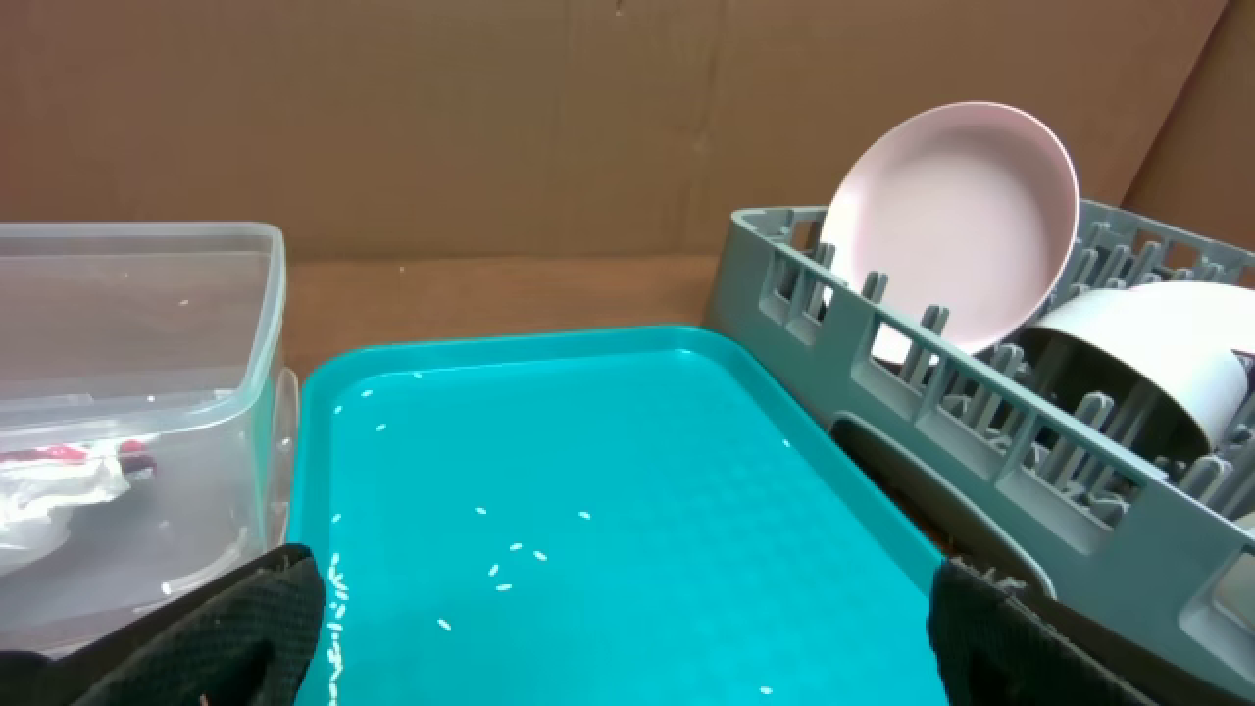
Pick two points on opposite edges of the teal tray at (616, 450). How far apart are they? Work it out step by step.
Physical size ≈ 30.8 cm
Edge pixels: (293, 518), (900, 515)
Apparent size = √((900 − 293)² + (518 − 515)²) = 607 px
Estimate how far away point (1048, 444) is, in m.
0.33
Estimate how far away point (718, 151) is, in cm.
62.8
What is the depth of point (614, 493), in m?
0.35
